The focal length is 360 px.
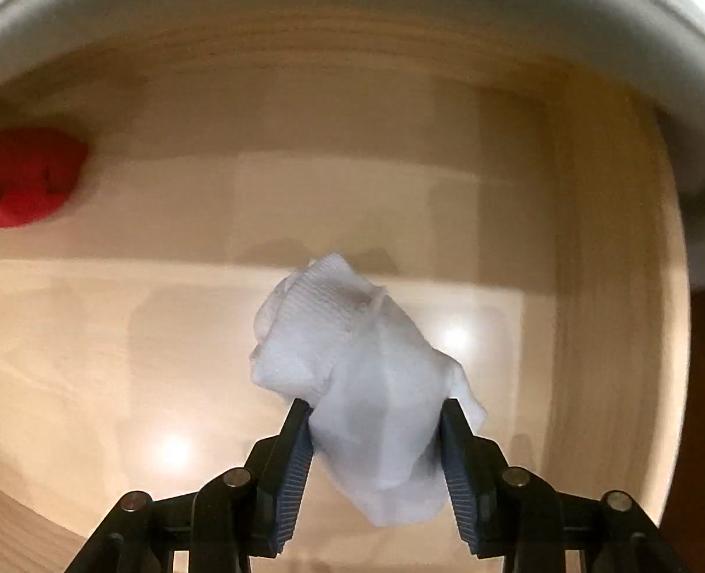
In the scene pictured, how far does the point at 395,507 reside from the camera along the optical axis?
4.10 inches

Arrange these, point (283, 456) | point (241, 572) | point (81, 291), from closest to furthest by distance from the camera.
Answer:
1. point (241, 572)
2. point (283, 456)
3. point (81, 291)

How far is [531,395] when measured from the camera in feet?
0.462

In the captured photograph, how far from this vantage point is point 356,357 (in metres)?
0.104

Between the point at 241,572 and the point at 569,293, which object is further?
the point at 569,293

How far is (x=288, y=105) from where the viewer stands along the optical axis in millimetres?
159

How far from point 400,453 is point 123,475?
129 millimetres

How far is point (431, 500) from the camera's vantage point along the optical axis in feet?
0.341

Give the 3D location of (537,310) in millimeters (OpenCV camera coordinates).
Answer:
(85, 10, 148)

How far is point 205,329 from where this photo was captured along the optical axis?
5.46 inches

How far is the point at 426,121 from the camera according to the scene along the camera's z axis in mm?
161

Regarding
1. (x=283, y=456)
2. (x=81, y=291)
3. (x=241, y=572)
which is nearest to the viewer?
(x=241, y=572)

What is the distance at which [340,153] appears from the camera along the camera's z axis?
155mm

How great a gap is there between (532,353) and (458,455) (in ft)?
0.268

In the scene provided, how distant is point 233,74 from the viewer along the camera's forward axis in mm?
161

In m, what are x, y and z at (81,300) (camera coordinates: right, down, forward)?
(-0.132, 0.003, 0.137)

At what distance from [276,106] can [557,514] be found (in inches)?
7.50

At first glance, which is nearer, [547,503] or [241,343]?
[547,503]

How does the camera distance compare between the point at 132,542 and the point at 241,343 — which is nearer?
the point at 132,542

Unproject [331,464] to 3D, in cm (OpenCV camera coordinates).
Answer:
(-0.7, 5.9, 10.8)

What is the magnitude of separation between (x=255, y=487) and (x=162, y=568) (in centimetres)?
3.2

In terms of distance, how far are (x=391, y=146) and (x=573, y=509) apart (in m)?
0.156

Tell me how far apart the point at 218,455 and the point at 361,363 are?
0.079 m
